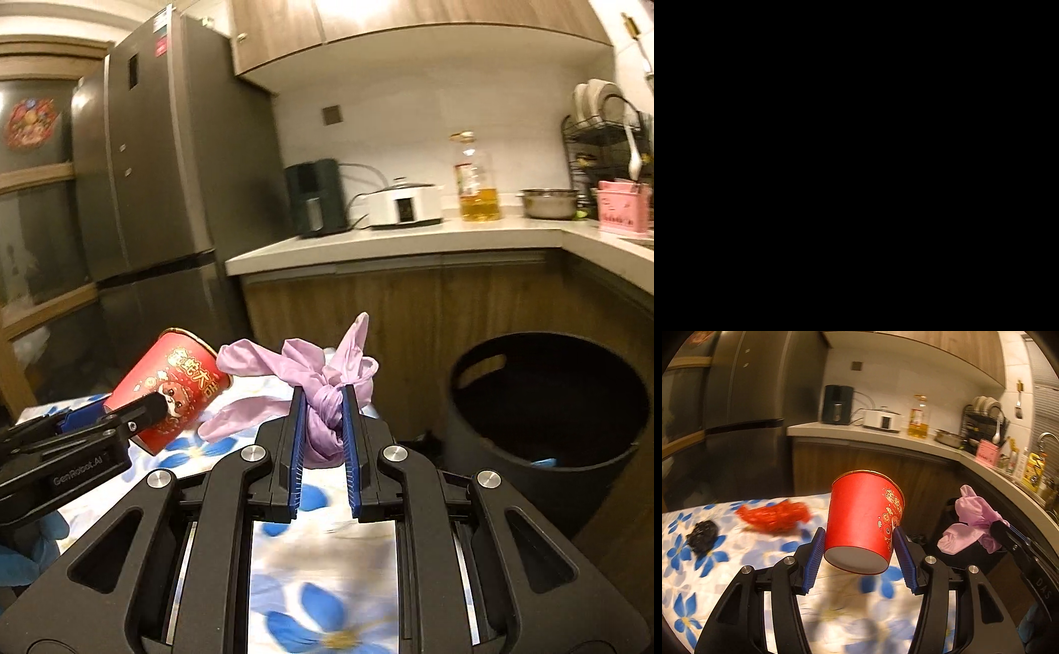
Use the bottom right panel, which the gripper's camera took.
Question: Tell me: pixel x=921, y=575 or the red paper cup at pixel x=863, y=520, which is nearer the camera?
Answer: Closer: pixel x=921, y=575

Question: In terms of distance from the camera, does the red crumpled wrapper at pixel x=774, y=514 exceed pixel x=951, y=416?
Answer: no

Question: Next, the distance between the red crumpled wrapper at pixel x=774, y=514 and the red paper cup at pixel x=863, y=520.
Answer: Roughly 0.220 meters.

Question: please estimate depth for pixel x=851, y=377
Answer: Estimated at 1.024 meters.

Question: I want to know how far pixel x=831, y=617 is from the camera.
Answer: Around 0.152 meters.

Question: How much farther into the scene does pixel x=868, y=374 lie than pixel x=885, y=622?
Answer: Approximately 0.852 meters.

